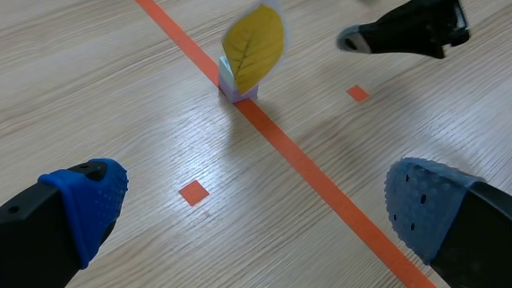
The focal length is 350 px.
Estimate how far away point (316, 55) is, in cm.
41.6
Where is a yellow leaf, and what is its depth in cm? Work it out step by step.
Location: (254, 41)
Edge pixels: (230, 67), (282, 20)
Apparent size = sqrt((282 - 230)^2 + (67 - 20)^2) = 70 px
Actual size ≈ 6.2 cm
Distance from the camera = focal length * actual size / apparent size = 350 * 6.2 / 70 = 31.0 cm
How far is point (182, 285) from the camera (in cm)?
27.5
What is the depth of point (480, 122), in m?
0.376
